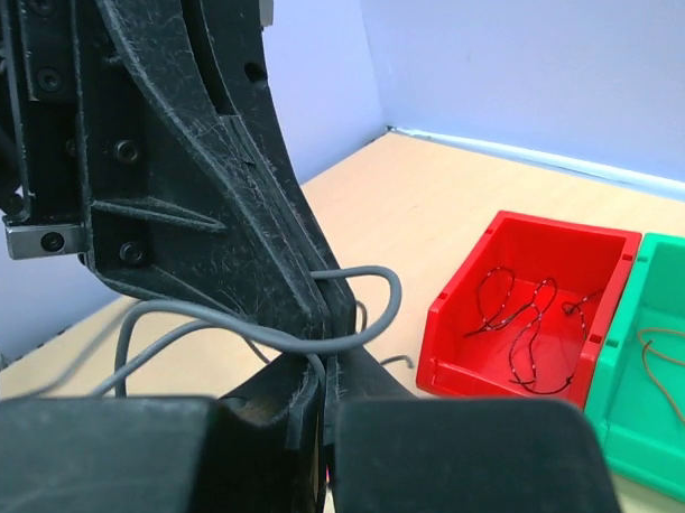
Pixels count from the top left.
Estimate how far from the lens point [212, 229] is. Report lengths in millimetres.
Answer: 107 mm
Between point [626, 271] and point [663, 511], which is further from where the shot was taken?
Answer: point [626, 271]
What depth does the camera see point [386, 49] at? Report lengths in millimetres.
Answer: 754 mm
Tell me which of point [669, 380] and point [299, 427] sits nearer to the lens.
Answer: point [299, 427]
